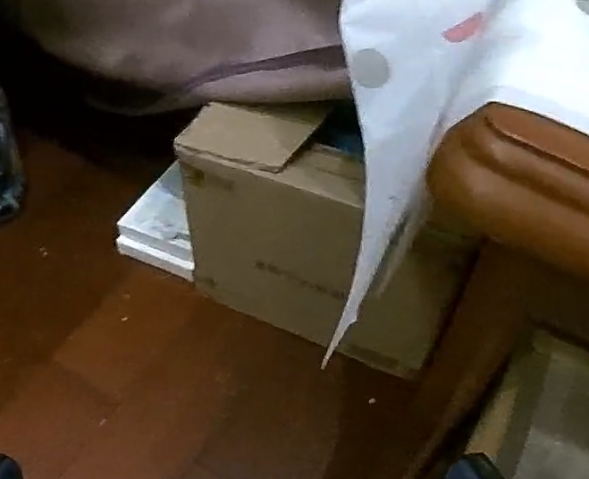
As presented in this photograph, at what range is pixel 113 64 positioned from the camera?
2.249ft

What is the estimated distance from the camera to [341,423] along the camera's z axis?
59.3cm

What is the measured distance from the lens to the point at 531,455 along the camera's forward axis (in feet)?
0.994

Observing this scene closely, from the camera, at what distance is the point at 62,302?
2.260 feet

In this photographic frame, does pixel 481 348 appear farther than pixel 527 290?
Yes

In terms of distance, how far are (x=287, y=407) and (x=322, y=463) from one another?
0.256 feet

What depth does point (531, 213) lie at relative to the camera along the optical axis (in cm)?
14.1

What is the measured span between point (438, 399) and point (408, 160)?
198 mm

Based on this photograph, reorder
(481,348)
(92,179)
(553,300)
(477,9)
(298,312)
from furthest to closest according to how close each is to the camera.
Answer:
(92,179)
(298,312)
(477,9)
(481,348)
(553,300)

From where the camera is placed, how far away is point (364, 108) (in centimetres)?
43.2

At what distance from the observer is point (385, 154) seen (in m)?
0.420

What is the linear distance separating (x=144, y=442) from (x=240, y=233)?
25.5 centimetres

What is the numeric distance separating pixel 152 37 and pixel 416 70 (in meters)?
0.370

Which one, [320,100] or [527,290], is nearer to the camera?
[527,290]

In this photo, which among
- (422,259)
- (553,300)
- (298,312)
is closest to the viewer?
(553,300)

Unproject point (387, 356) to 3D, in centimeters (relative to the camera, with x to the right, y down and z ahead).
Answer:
(10.9, 13.3, 62.2)

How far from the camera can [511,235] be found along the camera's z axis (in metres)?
0.145

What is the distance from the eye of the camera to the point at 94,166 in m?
0.887

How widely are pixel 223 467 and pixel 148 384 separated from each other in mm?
138

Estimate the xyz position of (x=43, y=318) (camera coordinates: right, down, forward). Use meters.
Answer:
(-0.332, 0.100, 0.670)

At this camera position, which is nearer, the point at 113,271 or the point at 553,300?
the point at 553,300

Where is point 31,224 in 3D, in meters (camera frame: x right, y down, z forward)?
(-0.407, -0.031, 0.791)

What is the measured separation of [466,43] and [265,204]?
24.5 centimetres
